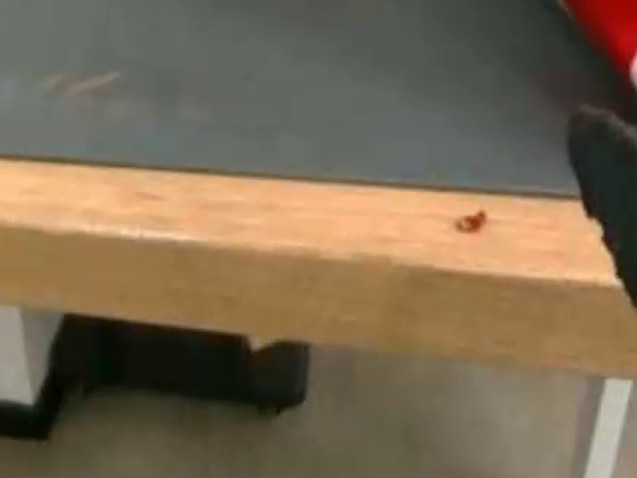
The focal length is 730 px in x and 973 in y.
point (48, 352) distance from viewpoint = 121 centimetres
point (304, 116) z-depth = 24 centimetres
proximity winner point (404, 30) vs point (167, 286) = point (167, 286)
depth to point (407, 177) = 21 centimetres
